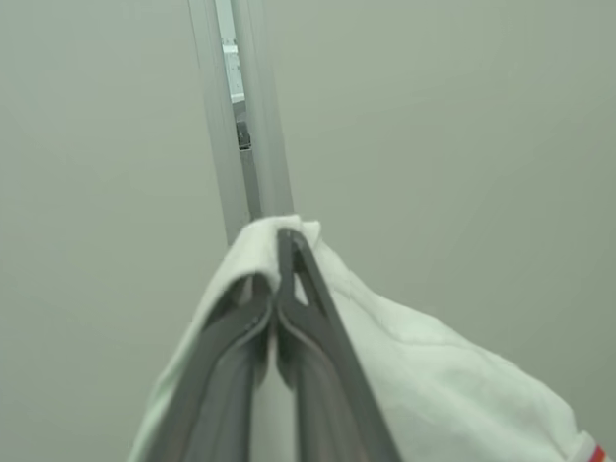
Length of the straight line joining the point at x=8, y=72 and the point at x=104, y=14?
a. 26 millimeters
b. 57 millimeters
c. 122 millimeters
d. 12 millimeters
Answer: c
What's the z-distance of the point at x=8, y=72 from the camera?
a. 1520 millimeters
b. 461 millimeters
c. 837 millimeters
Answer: b
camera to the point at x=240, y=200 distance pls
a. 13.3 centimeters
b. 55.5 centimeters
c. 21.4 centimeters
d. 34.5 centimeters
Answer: b
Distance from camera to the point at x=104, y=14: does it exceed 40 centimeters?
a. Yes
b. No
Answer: a
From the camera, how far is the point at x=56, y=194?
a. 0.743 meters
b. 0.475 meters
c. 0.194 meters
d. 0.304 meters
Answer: b
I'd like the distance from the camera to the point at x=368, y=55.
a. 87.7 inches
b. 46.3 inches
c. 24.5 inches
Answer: c
